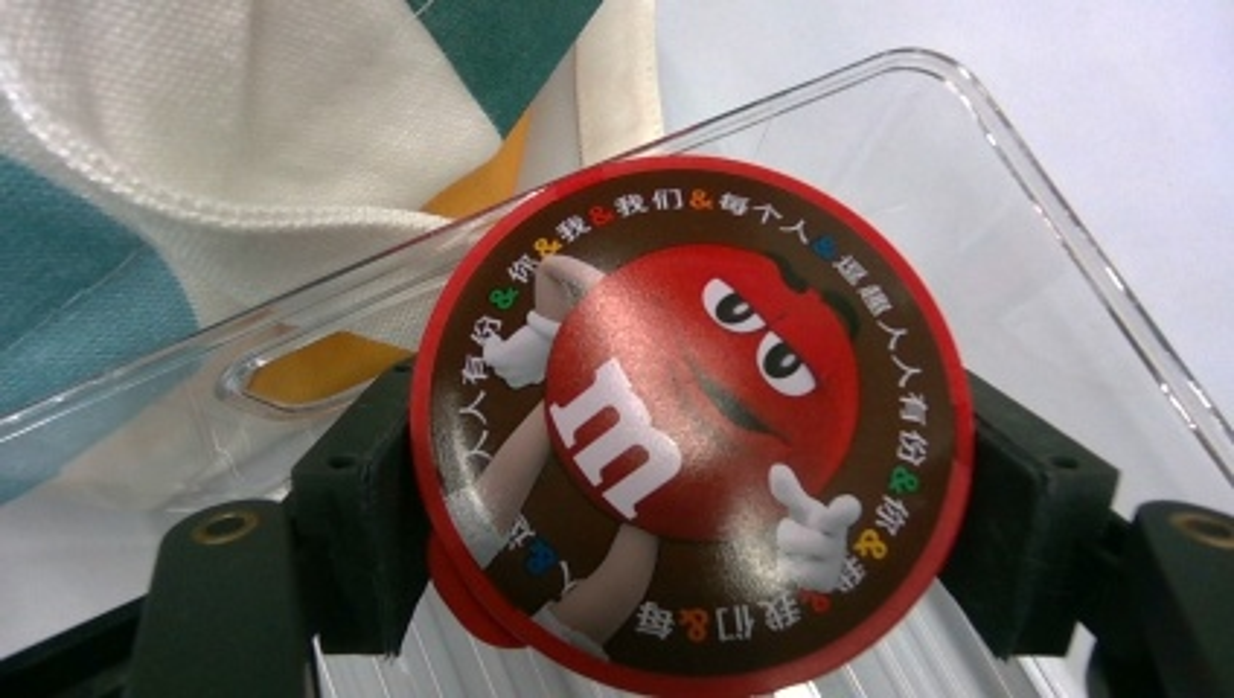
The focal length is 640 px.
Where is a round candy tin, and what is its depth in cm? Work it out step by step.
Position in the image: (685, 423)
Edge pixels: (414, 426), (970, 426)
Size in pixels = 970 − 414 = 556 px
Physical size ≈ 6.5 cm
Distance from the camera = focal length × physical size / size in pixels = 640 × 6.5 / 556 = 7.5 cm
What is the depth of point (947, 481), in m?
0.07
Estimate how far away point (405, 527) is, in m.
0.07
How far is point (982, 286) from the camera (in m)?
0.17
